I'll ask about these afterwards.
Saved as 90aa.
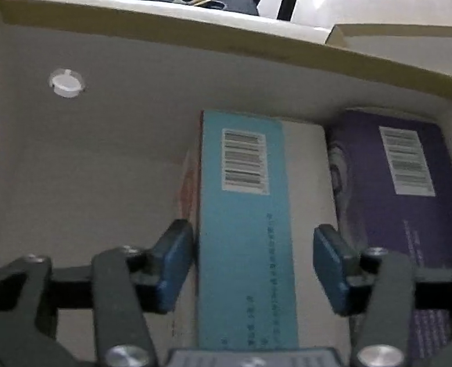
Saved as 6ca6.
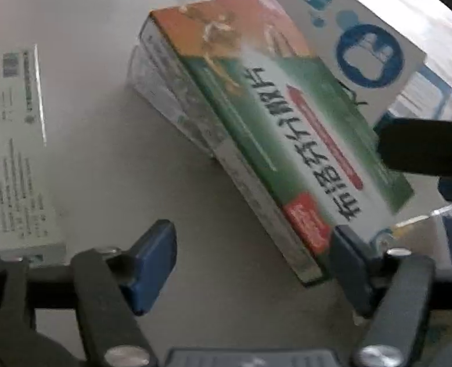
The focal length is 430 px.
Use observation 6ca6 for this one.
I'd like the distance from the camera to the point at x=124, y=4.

Approx. 28 cm

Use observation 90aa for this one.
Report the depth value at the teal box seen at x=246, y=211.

Approx. 17 cm

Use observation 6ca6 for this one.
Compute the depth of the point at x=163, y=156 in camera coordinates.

Approx. 22 cm

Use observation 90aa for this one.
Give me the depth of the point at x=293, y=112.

Approx. 22 cm

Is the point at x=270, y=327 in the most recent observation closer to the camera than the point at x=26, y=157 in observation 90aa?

Yes

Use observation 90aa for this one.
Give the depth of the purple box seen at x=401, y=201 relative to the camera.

Approx. 19 cm

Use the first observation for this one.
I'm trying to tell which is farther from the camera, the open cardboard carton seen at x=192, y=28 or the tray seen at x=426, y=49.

The tray

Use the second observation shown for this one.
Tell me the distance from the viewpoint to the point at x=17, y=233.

Approx. 15 cm

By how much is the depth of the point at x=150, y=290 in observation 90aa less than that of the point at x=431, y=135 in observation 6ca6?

2 cm

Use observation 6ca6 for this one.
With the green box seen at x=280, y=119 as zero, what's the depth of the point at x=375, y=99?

Approx. 5 cm

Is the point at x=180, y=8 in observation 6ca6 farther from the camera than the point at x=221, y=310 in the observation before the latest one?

Yes

